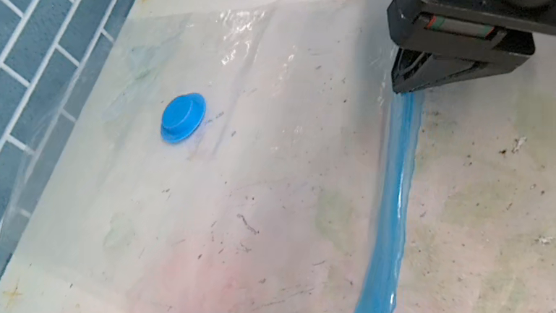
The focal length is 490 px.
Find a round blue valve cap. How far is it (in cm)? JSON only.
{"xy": [182, 117], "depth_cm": 44.4}
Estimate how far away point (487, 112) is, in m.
0.306
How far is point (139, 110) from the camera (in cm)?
50.7
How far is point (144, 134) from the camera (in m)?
0.482
